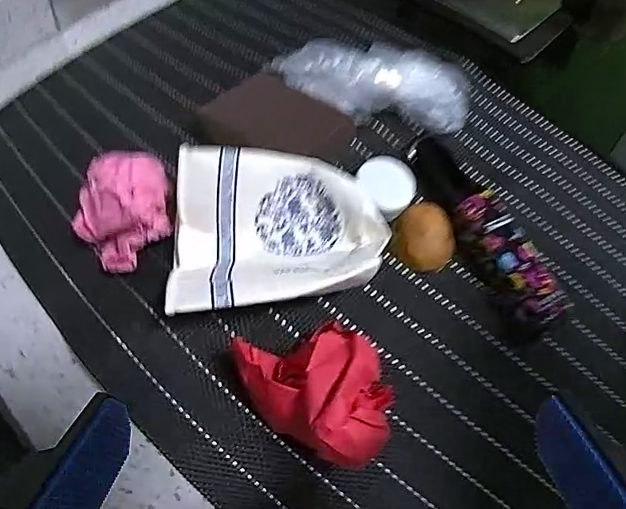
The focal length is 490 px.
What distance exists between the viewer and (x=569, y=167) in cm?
28.3

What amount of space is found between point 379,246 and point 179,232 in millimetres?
91

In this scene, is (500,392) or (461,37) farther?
(461,37)

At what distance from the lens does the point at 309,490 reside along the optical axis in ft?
0.608

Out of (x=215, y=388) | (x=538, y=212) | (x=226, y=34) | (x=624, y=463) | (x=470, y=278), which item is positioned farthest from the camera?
(x=226, y=34)

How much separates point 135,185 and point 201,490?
0.136 meters

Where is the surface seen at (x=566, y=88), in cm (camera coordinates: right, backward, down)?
(18.8, -31.8, -12.5)

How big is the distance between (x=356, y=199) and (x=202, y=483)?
139 millimetres

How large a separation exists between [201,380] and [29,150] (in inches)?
7.42

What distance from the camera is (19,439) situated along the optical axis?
7.27 inches

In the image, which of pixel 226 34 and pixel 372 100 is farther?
pixel 226 34

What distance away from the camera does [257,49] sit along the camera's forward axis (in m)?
0.321

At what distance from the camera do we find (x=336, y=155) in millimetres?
253

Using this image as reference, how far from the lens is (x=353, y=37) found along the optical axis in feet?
1.094

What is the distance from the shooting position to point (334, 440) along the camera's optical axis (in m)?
0.155

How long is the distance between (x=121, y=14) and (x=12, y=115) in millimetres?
127

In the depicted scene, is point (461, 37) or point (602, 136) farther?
point (461, 37)

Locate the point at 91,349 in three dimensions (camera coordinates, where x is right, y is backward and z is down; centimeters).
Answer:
(-10.4, -21.0, 4.3)

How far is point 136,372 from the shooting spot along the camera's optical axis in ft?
0.675

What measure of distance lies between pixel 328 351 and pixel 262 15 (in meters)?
0.279

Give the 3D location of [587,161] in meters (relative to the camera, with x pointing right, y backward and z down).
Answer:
(0.182, -0.287, -0.063)

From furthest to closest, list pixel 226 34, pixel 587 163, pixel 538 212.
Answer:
pixel 226 34, pixel 587 163, pixel 538 212

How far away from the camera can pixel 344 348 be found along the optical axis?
175mm
